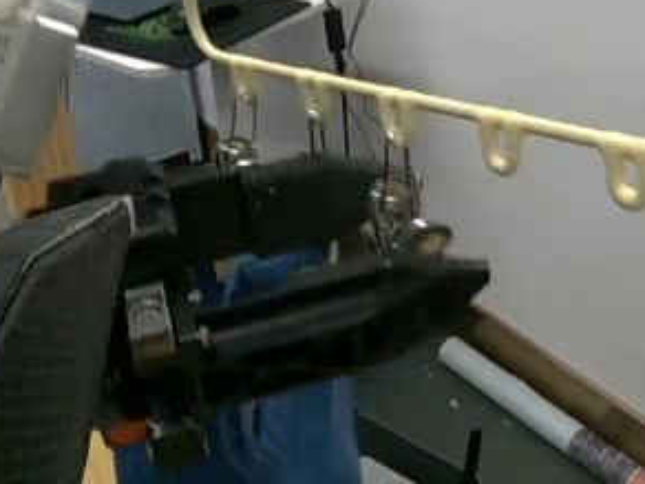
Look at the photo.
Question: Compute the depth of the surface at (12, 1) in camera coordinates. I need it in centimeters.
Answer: 16.6 centimeters

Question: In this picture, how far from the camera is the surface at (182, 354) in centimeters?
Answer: 18.4 centimeters

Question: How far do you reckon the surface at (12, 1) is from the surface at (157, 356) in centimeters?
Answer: 7.7 centimeters

